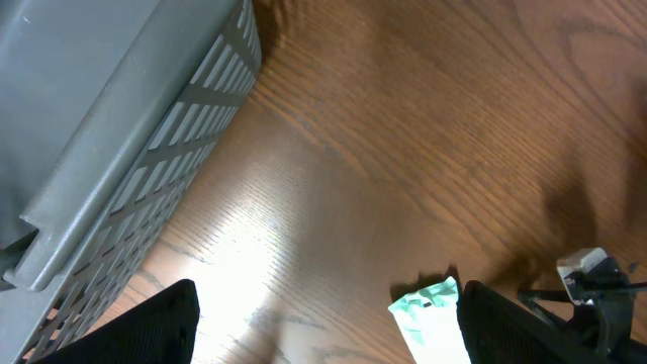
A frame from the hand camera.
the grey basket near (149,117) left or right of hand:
left
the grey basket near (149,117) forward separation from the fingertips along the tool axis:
40 millimeters
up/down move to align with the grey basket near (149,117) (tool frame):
up by 43 millimeters
